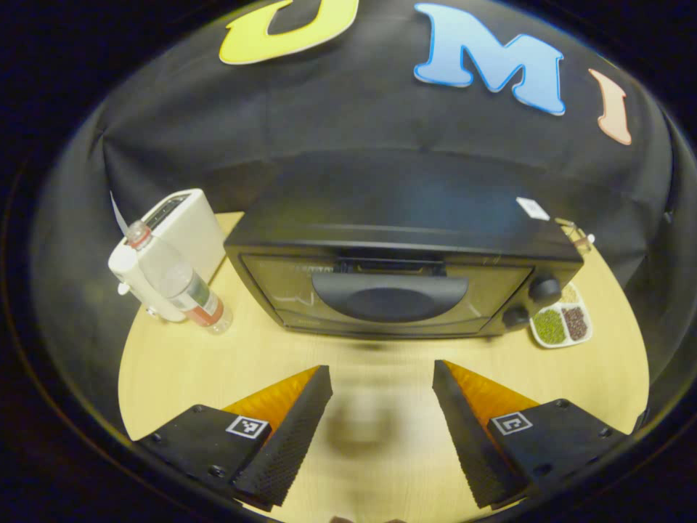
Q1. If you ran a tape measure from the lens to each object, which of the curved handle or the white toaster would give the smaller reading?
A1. the curved handle

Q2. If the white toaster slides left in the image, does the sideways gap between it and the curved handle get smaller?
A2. no

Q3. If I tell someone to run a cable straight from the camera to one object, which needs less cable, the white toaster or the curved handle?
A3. the curved handle

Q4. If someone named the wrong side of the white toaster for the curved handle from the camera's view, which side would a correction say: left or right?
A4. right

